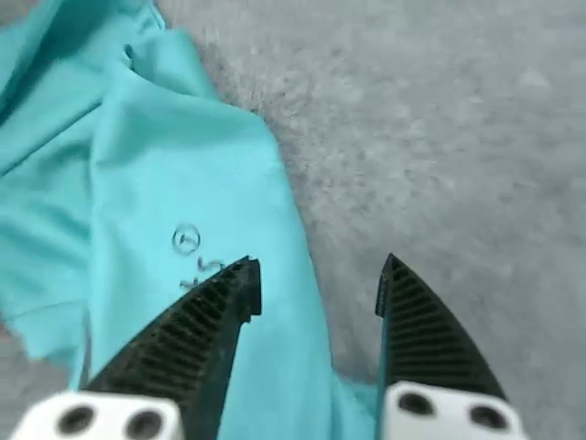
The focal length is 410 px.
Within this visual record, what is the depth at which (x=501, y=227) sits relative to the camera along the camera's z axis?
207 millimetres

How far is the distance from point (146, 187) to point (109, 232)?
2.5 cm

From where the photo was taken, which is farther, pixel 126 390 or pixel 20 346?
pixel 20 346

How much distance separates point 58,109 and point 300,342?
0.151m

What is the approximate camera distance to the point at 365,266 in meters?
0.201

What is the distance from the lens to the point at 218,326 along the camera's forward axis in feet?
0.331

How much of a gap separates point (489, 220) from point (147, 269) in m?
0.165

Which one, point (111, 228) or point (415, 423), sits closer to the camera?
point (415, 423)

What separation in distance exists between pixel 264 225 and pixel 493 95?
5.09 inches

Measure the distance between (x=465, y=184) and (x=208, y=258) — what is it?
0.129 metres

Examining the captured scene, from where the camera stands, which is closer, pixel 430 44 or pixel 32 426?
pixel 32 426

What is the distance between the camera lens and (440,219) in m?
0.204

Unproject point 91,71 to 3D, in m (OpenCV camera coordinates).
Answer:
(-0.088, -0.064, 0.187)

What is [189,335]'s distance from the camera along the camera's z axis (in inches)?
3.83

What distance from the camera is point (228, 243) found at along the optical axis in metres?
0.191

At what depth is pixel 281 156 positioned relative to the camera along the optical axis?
19.6 centimetres

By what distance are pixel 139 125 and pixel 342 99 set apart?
9.4cm

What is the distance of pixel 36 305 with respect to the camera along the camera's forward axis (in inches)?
7.28

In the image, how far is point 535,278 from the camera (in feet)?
0.686

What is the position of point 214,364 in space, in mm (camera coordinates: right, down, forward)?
(-16, 33, 93)

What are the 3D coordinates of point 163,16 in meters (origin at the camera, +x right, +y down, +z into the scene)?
(-0.057, -0.090, 0.190)
